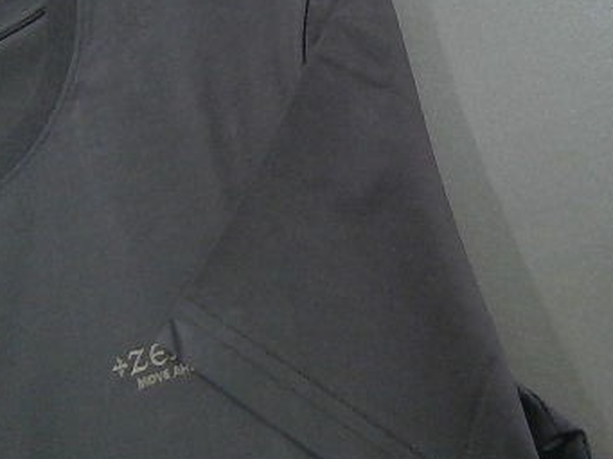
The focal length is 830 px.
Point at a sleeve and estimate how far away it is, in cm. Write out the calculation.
Pixel: (333, 314)
Edges: (165, 345), (463, 248)
Size in pixels = √((463 - 165)² + (345 - 248)²) = 313 px
Real size ≈ 13.1 cm
Distance from the camera = focal length × real size / size in pixels = 830 × 13.1 / 313 = 34.7 cm
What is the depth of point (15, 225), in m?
0.384
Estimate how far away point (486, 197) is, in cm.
32.4
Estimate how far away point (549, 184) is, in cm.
31.8
